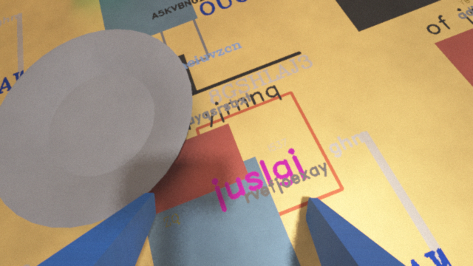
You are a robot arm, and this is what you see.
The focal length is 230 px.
**Tool tip moves 3.9 inches along its heading. Still short of the plate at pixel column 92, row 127 afterwards? (yes/no)**
No

**With respect to the gripper, is pixel column 189, row 40 located on the left or on the right?**
Should be left.

**I'm aiming for the plate: left or right from here?**
Left, I think.

**Say how the jaws should travel, in their own frame, to arrive at pixel column 437, row 182.**
Pixel column 437, row 182 is 5.1 inches right, 0.5 inches up and 0.2 inches forward.

**Along the gripper's pointing direction, would pixel column 189, row 40 lie beyond a 2 inches advance? (yes/no)**
Yes

**Find the depth of pixel column 173, row 165.**
Its depth is about 6.6 inches.

**Could you work out how far sideways the hand must move to line up with pixel column 173, row 165?**
1.7 inches left, more or less.

